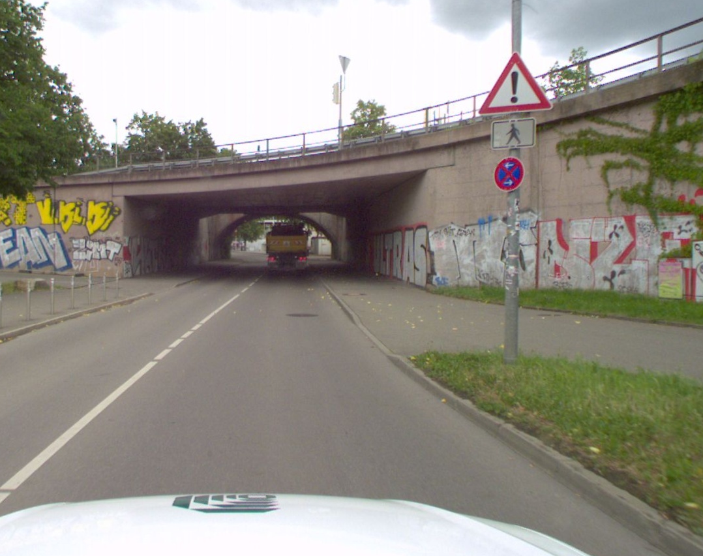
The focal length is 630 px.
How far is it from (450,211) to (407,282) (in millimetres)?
5557

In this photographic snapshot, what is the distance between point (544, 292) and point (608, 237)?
7.08ft

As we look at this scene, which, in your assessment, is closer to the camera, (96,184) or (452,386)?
(452,386)

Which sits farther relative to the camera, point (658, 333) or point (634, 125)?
point (634, 125)

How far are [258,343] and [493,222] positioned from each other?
13152 mm

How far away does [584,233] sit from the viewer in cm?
1967

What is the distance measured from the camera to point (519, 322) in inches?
540

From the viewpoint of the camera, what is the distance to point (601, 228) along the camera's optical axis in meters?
19.2

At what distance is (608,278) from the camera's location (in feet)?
62.5

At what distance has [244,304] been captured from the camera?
19447mm

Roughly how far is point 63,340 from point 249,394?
593 centimetres

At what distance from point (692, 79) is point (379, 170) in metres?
11.5

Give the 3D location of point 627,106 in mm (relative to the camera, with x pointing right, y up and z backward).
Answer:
(6969, 4487, -18507)

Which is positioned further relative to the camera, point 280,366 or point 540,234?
point 540,234

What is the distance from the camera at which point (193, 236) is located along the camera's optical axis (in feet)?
183

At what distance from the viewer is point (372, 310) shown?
16.0 m

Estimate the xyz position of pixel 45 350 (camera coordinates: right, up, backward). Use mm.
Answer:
(-5168, -1233, -9878)

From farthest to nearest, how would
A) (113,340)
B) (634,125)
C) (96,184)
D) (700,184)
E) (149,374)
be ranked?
(96,184), (634,125), (700,184), (113,340), (149,374)

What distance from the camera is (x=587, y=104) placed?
19027 millimetres

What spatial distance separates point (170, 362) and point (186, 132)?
5602 cm

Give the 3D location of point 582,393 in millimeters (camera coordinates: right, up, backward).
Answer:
(2009, -1035, -6444)

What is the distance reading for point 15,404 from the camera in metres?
6.18

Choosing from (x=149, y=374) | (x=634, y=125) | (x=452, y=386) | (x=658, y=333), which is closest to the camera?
(x=452, y=386)
